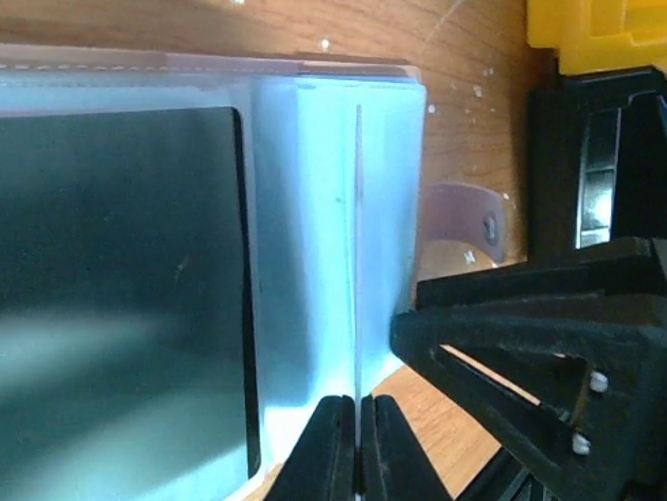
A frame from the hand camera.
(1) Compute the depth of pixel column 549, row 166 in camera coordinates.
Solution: That's 10.4 inches.
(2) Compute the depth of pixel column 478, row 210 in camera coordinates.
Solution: That's 6.3 inches.
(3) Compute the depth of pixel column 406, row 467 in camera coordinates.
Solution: That's 2.6 inches.
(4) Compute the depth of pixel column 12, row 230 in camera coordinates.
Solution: That's 3.3 inches.
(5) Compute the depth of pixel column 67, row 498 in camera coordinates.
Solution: That's 3.9 inches.
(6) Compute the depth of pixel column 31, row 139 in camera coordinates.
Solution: That's 3.3 inches.
